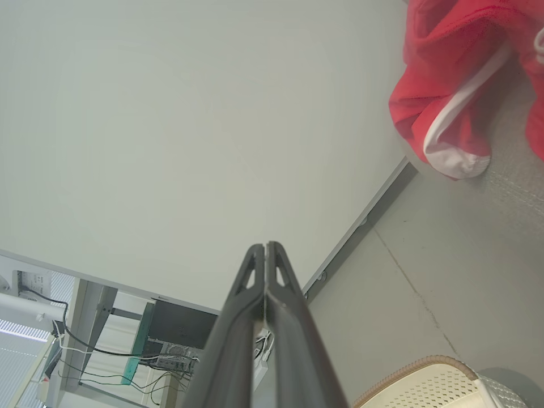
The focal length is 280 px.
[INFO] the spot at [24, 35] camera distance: 20 in
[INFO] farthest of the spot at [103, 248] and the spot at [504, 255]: The spot at [103, 248]
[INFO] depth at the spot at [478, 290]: 20 in
